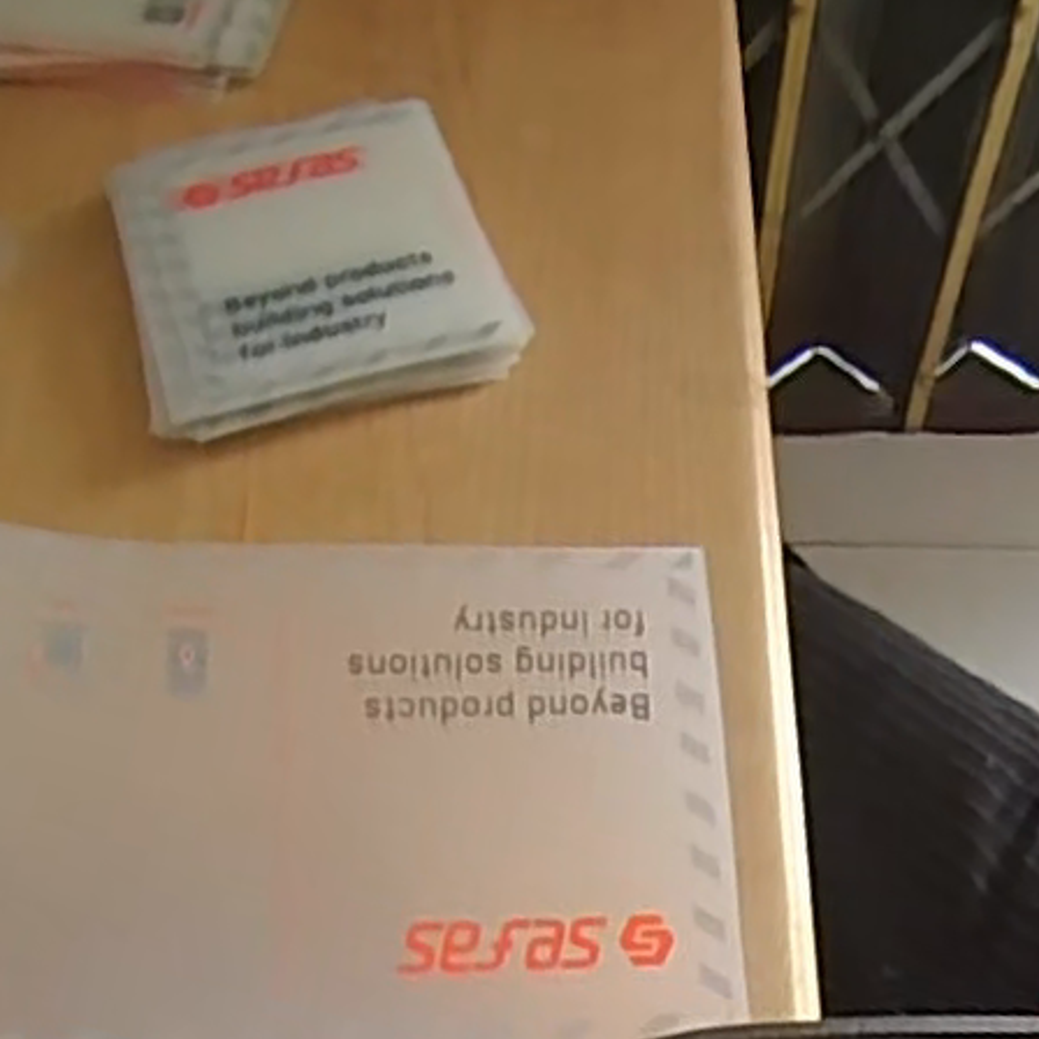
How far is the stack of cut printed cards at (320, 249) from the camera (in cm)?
42.9
